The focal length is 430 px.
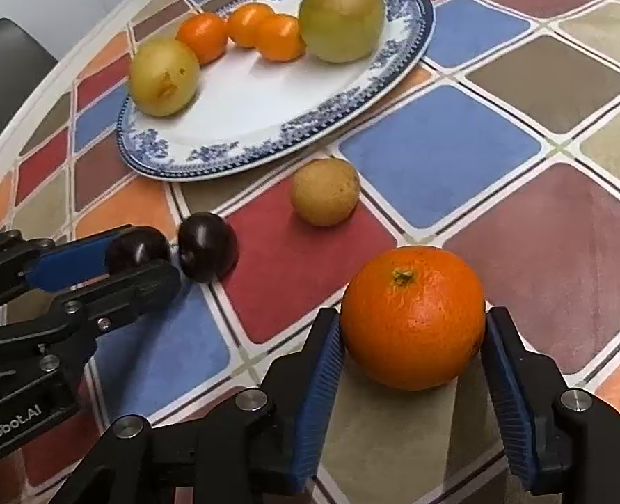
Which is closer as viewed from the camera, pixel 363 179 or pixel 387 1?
pixel 363 179

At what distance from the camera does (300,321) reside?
156 millimetres

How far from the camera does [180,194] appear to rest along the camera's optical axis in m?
0.218

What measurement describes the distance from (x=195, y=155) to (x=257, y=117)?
40 millimetres

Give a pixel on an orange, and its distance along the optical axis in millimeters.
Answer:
[413, 317], 100 millimeters

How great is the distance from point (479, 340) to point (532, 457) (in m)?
0.045

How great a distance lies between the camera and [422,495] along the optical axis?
111mm

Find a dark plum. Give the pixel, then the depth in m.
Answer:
[136,248], 0.163 m

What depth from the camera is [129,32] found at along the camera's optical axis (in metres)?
0.418

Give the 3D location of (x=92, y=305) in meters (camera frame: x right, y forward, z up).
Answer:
(-0.078, 0.138, -0.020)

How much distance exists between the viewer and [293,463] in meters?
0.070

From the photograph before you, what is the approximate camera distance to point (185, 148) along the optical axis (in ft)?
0.734

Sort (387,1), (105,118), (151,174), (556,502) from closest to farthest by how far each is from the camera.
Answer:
1. (556,502)
2. (151,174)
3. (387,1)
4. (105,118)

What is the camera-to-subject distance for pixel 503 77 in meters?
0.186

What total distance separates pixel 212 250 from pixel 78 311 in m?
0.058

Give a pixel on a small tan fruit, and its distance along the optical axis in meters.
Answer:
[324,191], 0.158 meters

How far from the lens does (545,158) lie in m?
0.154

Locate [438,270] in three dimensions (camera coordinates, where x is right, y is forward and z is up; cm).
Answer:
(3.2, 10.5, -0.5)

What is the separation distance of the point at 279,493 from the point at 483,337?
2.66 inches

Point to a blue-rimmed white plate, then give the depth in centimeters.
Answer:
[239, 136], 21.6 centimeters
